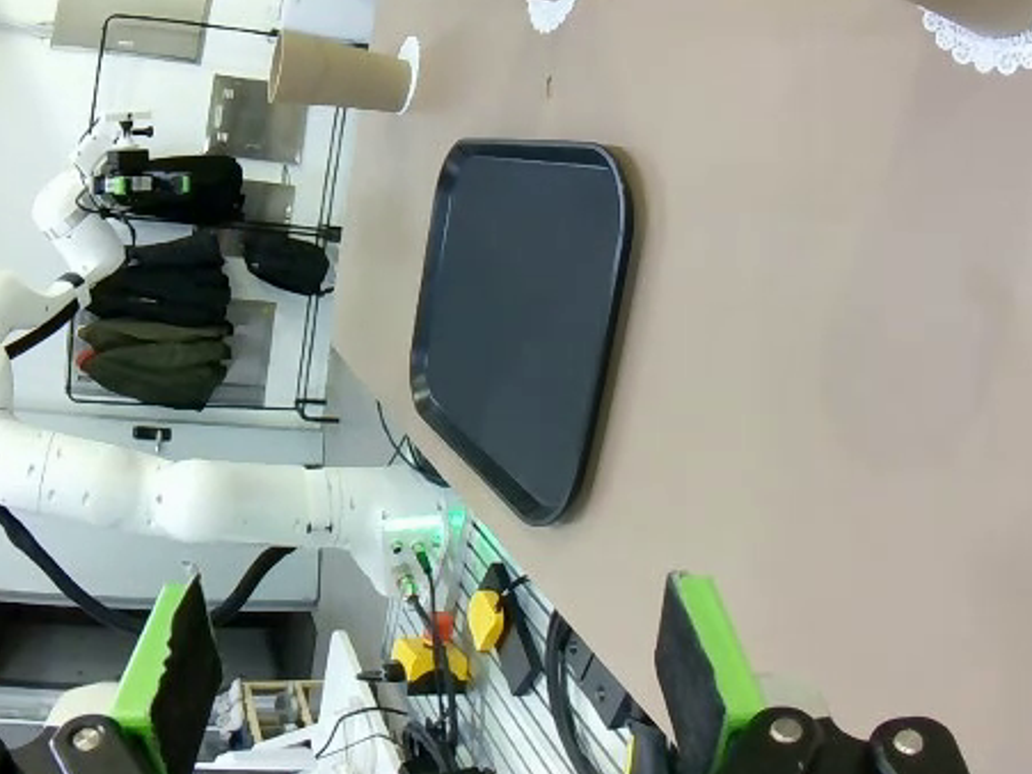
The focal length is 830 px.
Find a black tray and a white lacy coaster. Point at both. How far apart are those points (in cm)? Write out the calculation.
Black tray: at (532, 216), depth ≈ 62.5 cm
White lacy coaster: at (989, 53), depth ≈ 25.1 cm
Difference across the image ≈ 13.4 cm
Depth difference = 62.5 − 25.1 = 37.4 cm
Distance = √(difference across the image² + depth difference²) = √(13.4² + 37.4²) = 39.7 cm
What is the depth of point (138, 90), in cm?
395.1
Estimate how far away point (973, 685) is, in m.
0.245
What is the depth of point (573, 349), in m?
0.555
